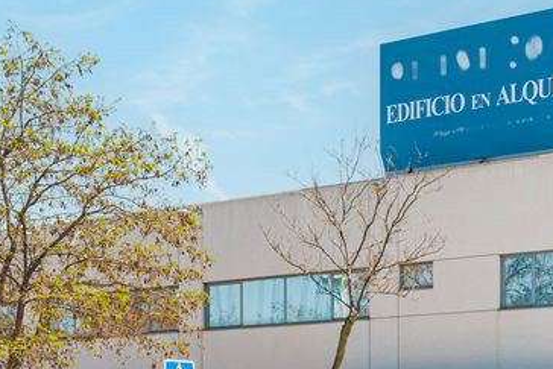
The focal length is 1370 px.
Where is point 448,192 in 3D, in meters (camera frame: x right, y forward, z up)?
(4.24, 33.62, -0.19)

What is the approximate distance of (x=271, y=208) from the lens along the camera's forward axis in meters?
37.1

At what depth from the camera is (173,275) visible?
29891 mm

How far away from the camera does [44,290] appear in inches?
1133

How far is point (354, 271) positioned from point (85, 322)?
7.64 m

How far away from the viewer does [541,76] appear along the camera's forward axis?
1389 inches

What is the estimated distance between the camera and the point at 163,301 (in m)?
29.6

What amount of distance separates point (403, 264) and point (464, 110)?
919 cm

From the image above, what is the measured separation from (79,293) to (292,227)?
695cm

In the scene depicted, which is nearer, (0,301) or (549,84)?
(0,301)

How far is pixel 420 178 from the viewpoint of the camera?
109 feet

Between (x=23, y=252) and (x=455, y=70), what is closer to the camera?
(x=23, y=252)

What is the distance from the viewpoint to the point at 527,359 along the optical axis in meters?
31.6

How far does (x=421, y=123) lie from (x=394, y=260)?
515cm

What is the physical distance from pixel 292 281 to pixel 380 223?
3.33 m

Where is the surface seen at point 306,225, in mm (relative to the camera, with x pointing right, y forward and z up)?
(774, 35812, -1065)

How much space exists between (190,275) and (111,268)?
195cm

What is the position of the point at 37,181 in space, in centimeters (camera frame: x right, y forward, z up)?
(-493, 2914, 7)

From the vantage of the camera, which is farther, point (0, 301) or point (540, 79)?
point (540, 79)

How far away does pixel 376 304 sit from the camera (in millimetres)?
34777

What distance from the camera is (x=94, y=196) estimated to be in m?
29.2
